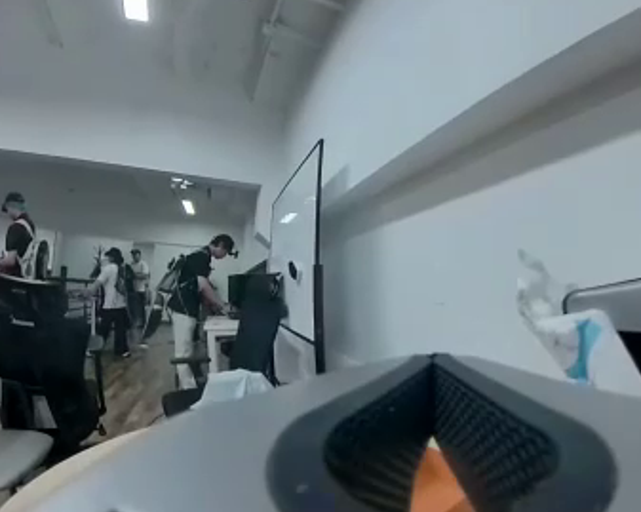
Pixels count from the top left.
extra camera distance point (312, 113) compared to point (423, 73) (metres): 1.3
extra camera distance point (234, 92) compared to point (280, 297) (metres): 1.4
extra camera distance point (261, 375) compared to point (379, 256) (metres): 0.2
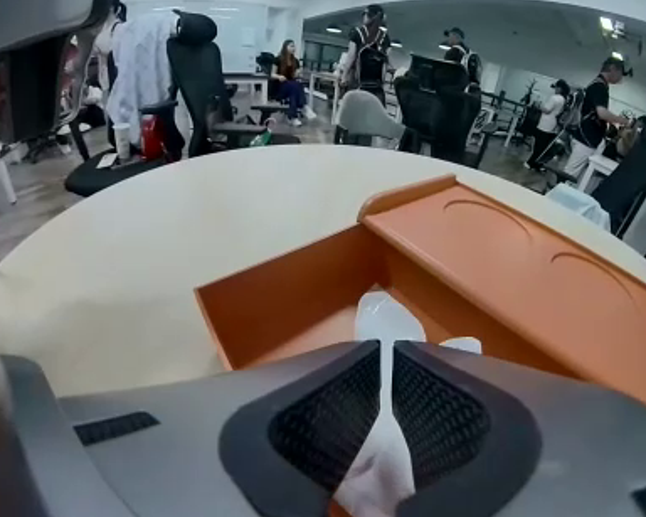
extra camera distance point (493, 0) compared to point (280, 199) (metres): 1.2
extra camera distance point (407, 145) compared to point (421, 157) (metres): 0.9
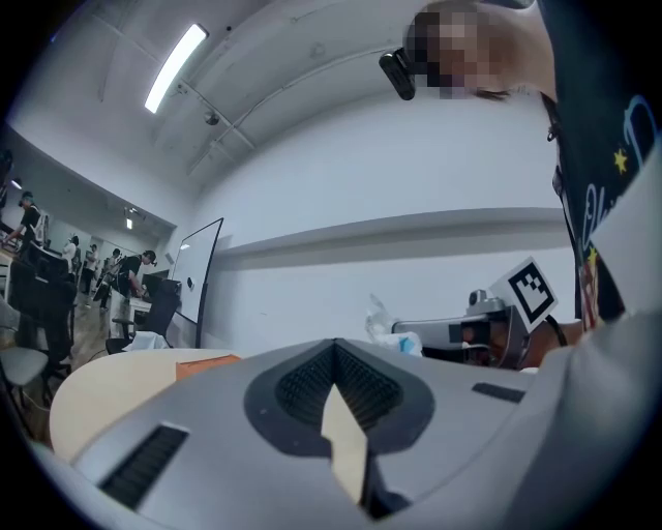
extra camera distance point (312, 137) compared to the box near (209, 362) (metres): 0.8
